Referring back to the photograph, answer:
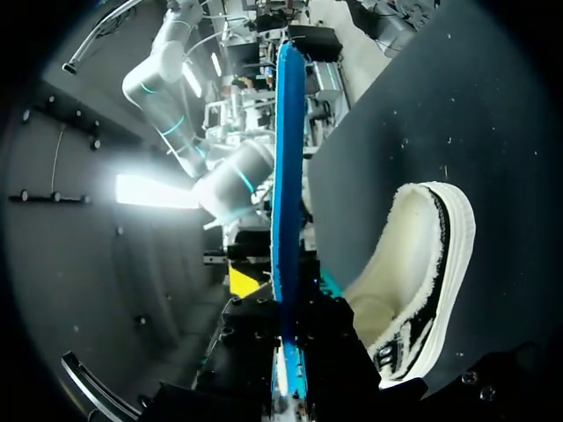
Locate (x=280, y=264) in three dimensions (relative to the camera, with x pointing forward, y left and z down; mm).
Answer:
(83, 4, 21)

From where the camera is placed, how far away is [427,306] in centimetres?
9.3

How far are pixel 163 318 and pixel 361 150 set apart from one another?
12.724 feet

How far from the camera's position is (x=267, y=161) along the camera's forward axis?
35.6 centimetres

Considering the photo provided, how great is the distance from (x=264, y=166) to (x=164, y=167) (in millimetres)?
3893

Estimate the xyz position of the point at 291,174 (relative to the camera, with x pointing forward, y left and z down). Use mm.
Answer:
(73, -1, -17)

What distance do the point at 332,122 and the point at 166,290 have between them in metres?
4.126

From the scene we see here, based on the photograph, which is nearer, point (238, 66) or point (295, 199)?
point (295, 199)

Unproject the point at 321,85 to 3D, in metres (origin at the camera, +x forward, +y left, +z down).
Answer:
(1.501, -0.315, -1.326)

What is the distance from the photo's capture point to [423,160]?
0.147 m

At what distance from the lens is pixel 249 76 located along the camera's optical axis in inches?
76.64

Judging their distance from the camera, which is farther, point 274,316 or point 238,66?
point 238,66

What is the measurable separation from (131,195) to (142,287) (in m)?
1.718

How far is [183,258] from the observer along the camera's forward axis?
3.981 meters

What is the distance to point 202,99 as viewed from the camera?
455.9 centimetres

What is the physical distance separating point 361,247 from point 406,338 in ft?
0.784

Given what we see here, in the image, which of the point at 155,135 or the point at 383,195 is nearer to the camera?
the point at 383,195

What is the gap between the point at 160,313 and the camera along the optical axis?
8.088ft

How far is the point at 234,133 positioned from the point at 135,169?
76.56 inches

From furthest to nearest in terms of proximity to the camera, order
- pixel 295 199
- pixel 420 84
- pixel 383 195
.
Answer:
pixel 383 195 > pixel 420 84 > pixel 295 199

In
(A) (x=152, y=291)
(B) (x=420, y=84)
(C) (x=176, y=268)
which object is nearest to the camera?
(B) (x=420, y=84)

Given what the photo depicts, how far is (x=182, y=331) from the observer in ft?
9.691

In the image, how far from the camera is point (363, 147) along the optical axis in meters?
0.268
